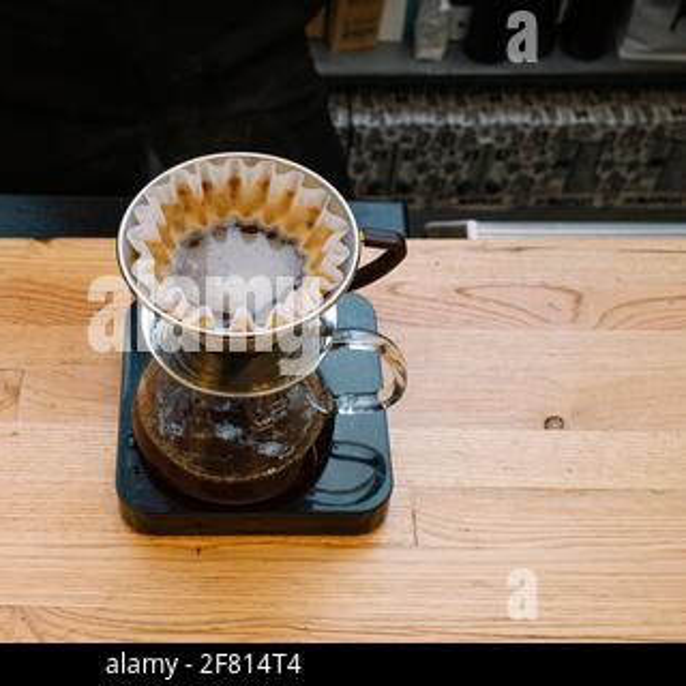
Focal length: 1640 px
Please work out how wide the white paper filter near 241,206 is. Report lengths in millimeters. Tell me briefly.
It measures about 105 millimetres.

What's the carafe handle near 389,378's width in millimeters? Tell me briefly.
I'd say 39 millimetres.

distance camera the carafe handle near 389,378
Report lengths in millimeters. Tell me briefly.
The carafe handle near 389,378 sits about 875 millimetres away.

